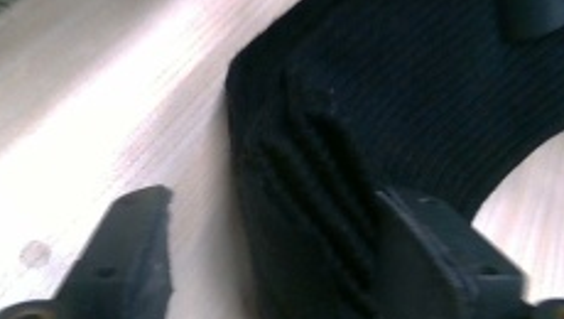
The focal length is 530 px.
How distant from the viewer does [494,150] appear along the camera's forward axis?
0.492ft

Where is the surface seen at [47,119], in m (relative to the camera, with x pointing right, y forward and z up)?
(-0.057, 0.124, 0.010)

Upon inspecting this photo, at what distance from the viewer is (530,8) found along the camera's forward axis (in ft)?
0.478

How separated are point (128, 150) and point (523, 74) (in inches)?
4.18

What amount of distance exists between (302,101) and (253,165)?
1.9 centimetres

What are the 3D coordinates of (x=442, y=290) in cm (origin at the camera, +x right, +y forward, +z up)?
(2.2, 7.5, -1.8)

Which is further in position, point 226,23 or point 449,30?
point 226,23

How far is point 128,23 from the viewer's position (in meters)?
0.149

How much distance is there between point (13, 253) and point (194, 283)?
1.66 inches

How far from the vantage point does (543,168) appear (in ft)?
0.756

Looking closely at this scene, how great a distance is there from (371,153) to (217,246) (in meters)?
0.046

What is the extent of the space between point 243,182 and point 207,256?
2.1 centimetres

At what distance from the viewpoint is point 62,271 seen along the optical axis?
4.34 inches

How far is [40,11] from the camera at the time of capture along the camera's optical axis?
0.135 metres

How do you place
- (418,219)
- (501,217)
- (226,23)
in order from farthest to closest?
(501,217), (226,23), (418,219)

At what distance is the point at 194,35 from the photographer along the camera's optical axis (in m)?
0.160

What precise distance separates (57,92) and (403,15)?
89 mm

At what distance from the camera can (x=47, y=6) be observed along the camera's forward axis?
5.39 inches

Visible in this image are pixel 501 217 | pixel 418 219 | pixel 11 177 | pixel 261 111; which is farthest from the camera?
pixel 501 217

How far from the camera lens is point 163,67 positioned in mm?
149

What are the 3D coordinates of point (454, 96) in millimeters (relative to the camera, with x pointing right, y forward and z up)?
(45, 147, 16)

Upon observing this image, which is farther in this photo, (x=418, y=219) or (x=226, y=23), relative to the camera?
(x=226, y=23)

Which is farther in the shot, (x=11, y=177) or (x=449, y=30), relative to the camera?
(x=449, y=30)
